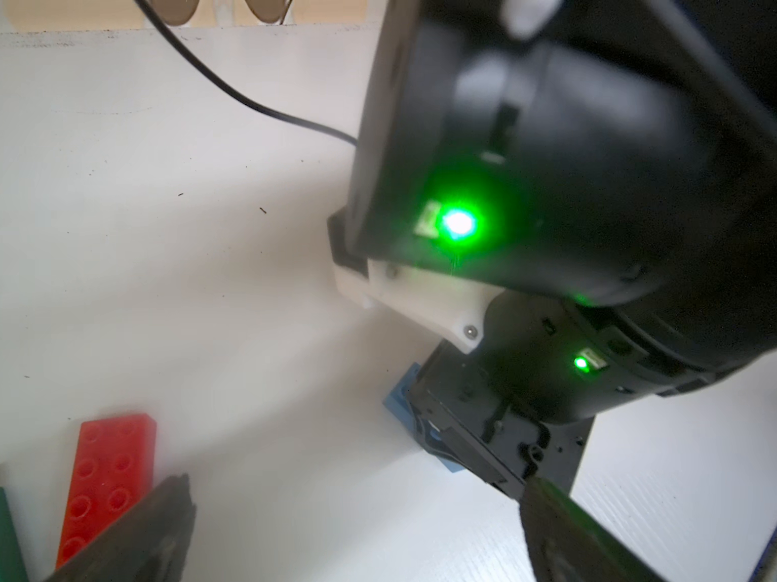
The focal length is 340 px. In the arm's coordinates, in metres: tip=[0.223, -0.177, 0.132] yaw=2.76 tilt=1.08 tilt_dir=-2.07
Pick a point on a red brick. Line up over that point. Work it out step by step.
Red brick: at (110, 484)
Spot straight below the gripper: (313, 522)
Error right in the image ≈ -0.104 m
Error up in the image ≈ 0.013 m
Image right, in the arm's axes = (cos(yaw), sin(yaw)) = (cos(2.76), sin(2.76)) = (-0.928, 0.372)
Image up, in the arm's axes = (-sin(yaw), cos(yaw)) = (-0.372, -0.928)
Move = error right × image right + error up × image up = -0.104 × (-0.928, 0.372) + 0.013 × (-0.372, -0.928) = (0.092, -0.051) m
Target = tip + move = (0.223, -0.177) + (0.092, -0.051) = (0.315, -0.228) m
Length of the move = √(0.092² + (-0.051)²) = 0.105 m
Lined up before the move (within 0.02 m)? 0.105 ≥ 0.02, so no
